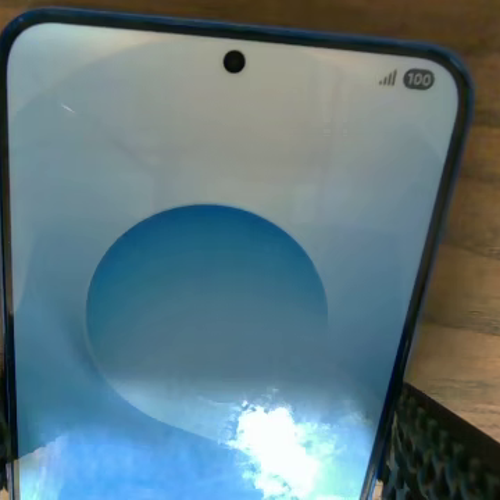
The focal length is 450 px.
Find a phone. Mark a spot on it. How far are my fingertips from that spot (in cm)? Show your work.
Where the fingertips would meet: at (193, 410), depth ≈ 9.5 cm
Phone: at (229, 154), depth ≈ 7.2 cm
Forward = object depth - fingertip depth = 7.2 - 9.5 = -2.3 cm
Right of the fingertips ≈ 0.6 cm
Down from the fingertips ≈ -4.9 cm
Total distance = sqrt(forward^2 + right^2 + down^2) = sqrt((-2.3)^2 + 0.6^2 + (-4.9)^2) = 5.4 cm
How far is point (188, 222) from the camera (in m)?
0.076
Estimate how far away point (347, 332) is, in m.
0.082
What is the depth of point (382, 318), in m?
0.081
